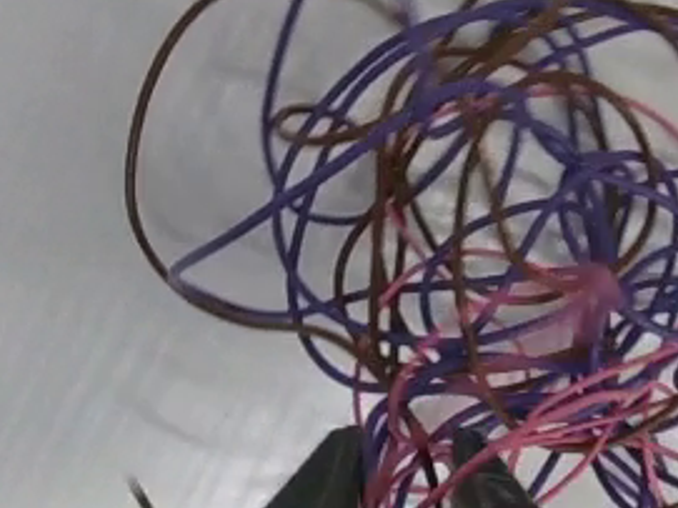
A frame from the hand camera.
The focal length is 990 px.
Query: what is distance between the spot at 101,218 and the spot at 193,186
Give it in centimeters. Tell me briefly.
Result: Just about 2 centimetres.
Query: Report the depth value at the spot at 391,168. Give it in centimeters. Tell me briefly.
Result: It's roughly 19 centimetres from the lens.
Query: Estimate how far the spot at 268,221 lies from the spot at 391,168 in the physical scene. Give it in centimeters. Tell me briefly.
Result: About 3 centimetres apart.
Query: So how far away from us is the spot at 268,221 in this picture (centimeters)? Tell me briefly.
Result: I'd estimate 20 centimetres.
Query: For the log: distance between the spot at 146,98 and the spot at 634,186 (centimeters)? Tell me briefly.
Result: Roughly 9 centimetres.
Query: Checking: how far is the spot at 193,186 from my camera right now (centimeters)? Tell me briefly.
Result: 19 centimetres from the camera.
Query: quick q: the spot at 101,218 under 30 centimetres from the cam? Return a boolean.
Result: True
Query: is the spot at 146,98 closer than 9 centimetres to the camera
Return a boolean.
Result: False
